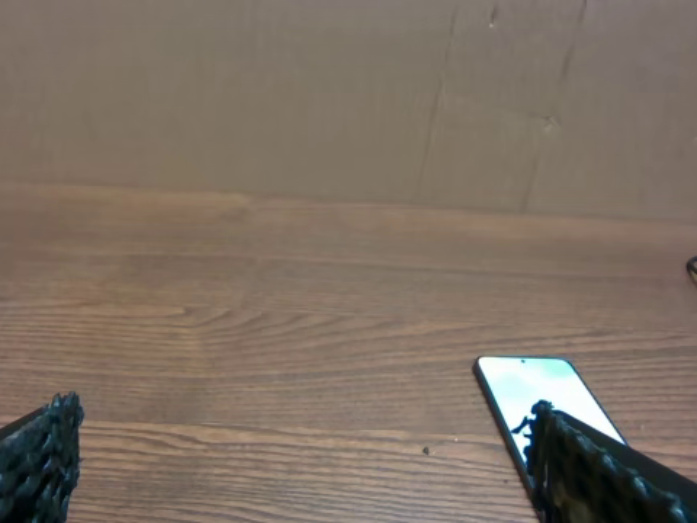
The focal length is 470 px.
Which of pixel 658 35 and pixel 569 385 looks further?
pixel 658 35

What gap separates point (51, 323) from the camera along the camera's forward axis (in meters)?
0.352

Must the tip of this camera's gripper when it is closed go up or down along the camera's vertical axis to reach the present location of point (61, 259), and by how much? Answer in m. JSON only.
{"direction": "up", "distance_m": 0.036}

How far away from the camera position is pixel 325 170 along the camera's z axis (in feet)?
2.006

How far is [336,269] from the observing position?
473mm

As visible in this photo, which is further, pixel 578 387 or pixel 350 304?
pixel 350 304

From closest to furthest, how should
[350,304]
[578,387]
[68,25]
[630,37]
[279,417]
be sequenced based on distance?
[279,417], [578,387], [350,304], [68,25], [630,37]

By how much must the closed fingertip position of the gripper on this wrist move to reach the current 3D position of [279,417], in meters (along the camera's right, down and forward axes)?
(-0.036, 0.068, 0.209)

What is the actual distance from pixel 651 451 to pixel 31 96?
69.8 centimetres

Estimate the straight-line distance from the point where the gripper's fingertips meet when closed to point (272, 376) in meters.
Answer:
0.248

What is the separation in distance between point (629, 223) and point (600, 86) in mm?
189

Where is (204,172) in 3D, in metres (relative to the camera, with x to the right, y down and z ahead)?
(-0.188, -0.116, 0.599)

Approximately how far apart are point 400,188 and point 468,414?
36.4 cm

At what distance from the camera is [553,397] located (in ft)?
1.121

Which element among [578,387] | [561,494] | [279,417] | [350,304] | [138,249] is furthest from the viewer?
[138,249]

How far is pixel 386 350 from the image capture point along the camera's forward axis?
375 mm

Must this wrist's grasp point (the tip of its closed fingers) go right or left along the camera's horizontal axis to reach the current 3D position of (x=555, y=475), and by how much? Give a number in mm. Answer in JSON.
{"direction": "right", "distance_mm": 48}

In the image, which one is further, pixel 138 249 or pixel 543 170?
pixel 543 170

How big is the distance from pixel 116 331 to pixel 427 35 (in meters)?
0.456

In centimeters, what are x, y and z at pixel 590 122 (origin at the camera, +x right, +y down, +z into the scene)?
(29.9, -17.3, 61.0)

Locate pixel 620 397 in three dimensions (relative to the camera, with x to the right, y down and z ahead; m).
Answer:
(0.200, 0.100, 0.362)

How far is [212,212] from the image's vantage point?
0.555m

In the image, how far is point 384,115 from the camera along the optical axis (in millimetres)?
584

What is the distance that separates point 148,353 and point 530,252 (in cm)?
42.3

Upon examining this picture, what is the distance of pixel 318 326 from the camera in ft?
1.286

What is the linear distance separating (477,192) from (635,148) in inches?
8.02

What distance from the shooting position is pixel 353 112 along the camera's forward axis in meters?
0.580
